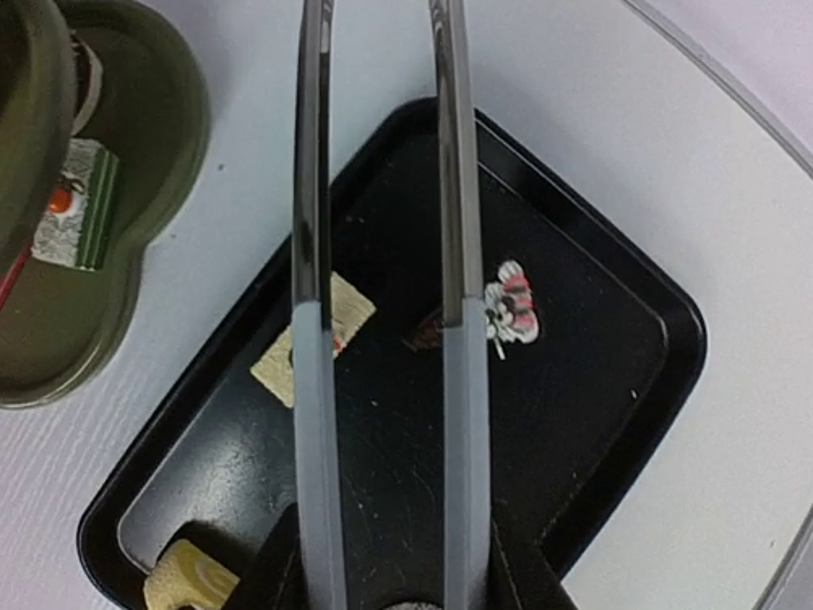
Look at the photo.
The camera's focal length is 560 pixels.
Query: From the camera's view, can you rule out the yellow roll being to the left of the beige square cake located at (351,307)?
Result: No.
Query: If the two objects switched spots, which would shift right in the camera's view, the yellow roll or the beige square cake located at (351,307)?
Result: The yellow roll.
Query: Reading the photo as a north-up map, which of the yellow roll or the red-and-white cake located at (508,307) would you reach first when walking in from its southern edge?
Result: The yellow roll.
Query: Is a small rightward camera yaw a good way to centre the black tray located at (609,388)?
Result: Yes.
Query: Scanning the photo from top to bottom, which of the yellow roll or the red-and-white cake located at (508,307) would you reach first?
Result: The red-and-white cake.
